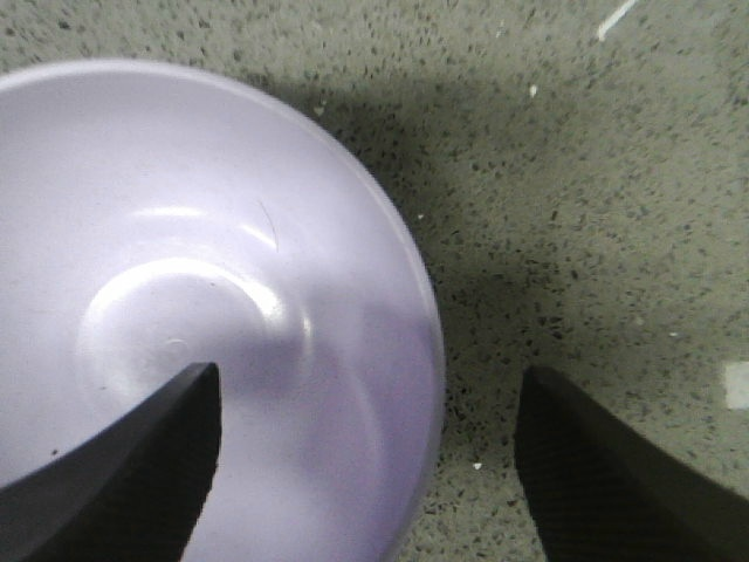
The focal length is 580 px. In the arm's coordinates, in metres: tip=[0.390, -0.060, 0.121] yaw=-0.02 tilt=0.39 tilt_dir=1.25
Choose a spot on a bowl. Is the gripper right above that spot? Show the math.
Bowl: at (185, 223)
Spot straight below the gripper: (356, 381)
Offset right in the image ≈ -0.047 m
Offset up in the image ≈ 0.040 m
Image right, in the arm's axes = (cos(yaw), sin(yaw)) = (cos(-0.02), sin(-0.02)) = (1.000, -0.020)
Image up, in the arm's axes = (-sin(yaw), cos(yaw)) = (0.020, 1.000)
Move = offset right · image right + offset up · image up = -0.047 · (1.000, -0.020) + 0.040 · (0.020, 1.000) = (-0.046, 0.041) m
Target = tip + move = (0.390, -0.060) + (-0.046, 0.041) = (0.344, -0.019) m
Length of the move = √((-0.046)² + 0.041²) = 0.062 m
Lined up (within 0.02 m)? 0.062 ≥ 0.02, so no
